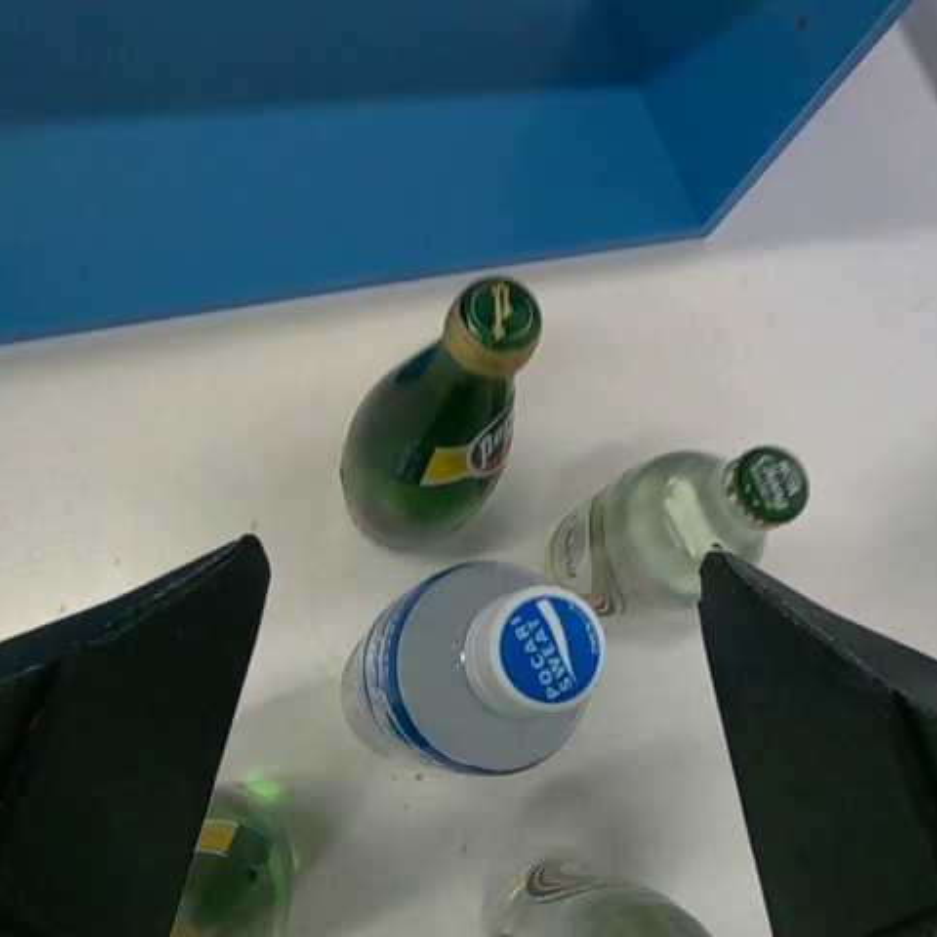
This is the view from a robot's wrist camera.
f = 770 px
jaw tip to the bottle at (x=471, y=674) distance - 49 mm
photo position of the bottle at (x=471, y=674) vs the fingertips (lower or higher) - lower
